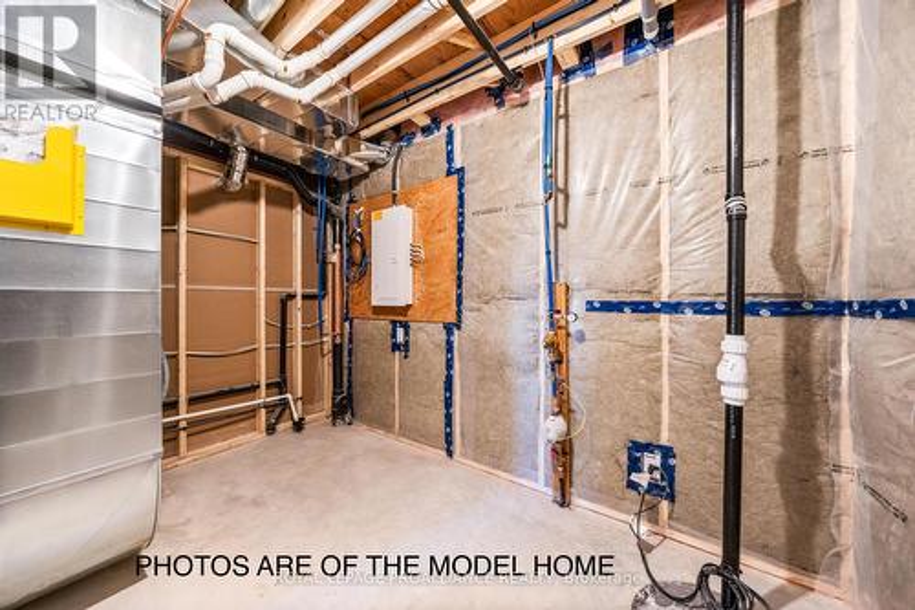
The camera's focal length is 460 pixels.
What is the maximum extent of the blue pex pipe at (549, 182)?
=> Roughly 156 centimeters.
Does the wooden stud at (665, 250) measure less than 2 centimeters from side to side? True or false?
=> False
How long is the wooden stud at (665, 250) from one end to the other?
=> Looks like 228 centimeters.
Estimate the camera's range to the blue pex pipe at (549, 182).
=> The camera is 247 centimeters from the blue pex pipe at (549, 182).
How long is the blue tape strip at (458, 290) in reality?
=> Looks like 221 centimeters.
